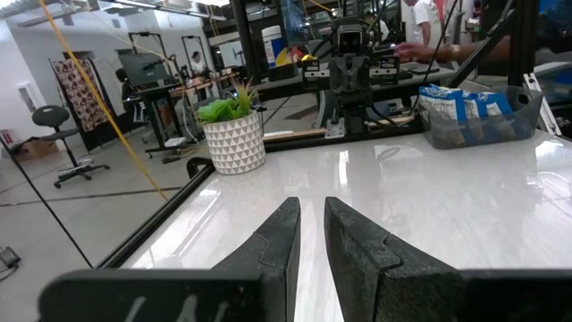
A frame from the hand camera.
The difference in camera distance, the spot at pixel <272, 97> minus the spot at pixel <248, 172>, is 50.0 centimetres.
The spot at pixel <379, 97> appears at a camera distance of 108.1 centimetres.
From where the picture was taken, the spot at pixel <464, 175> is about 47.4 centimetres away.
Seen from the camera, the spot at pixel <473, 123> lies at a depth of 55.2 centimetres.
